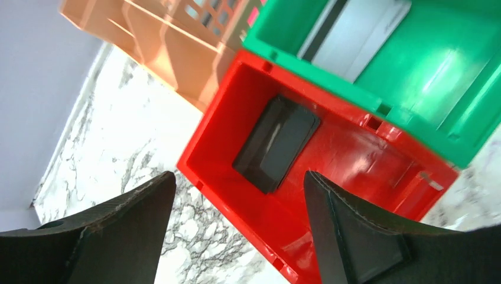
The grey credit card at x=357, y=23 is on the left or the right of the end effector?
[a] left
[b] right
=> b
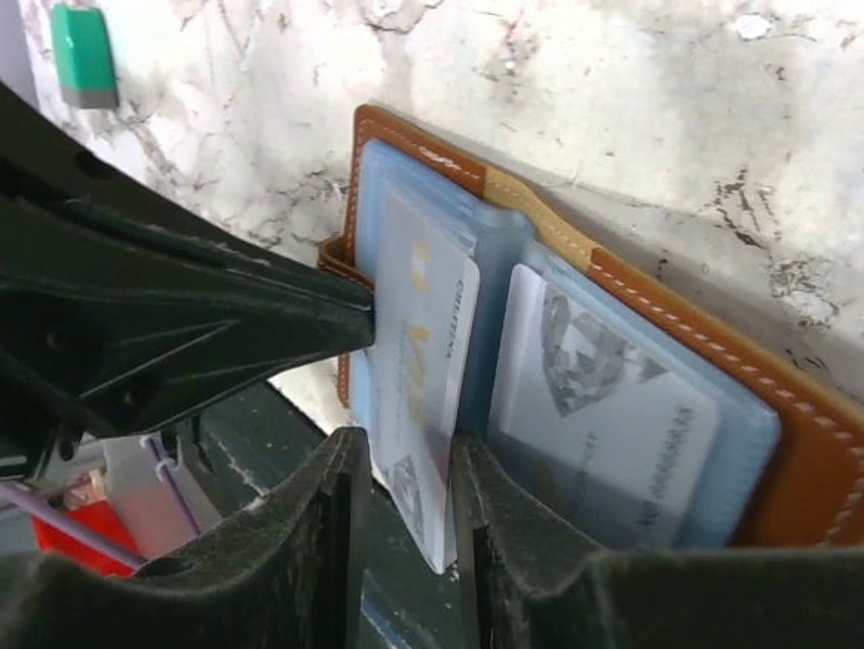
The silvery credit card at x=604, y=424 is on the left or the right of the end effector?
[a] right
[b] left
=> a
